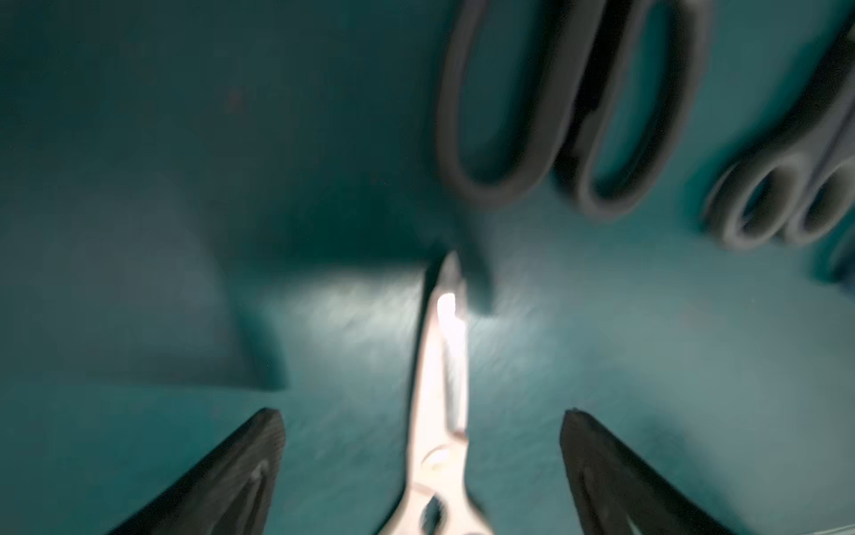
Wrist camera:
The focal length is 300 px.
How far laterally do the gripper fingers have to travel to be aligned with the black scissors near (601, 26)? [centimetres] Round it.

right: 4

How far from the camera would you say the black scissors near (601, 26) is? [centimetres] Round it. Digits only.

7

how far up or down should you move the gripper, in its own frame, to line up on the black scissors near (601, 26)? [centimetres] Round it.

up: 10

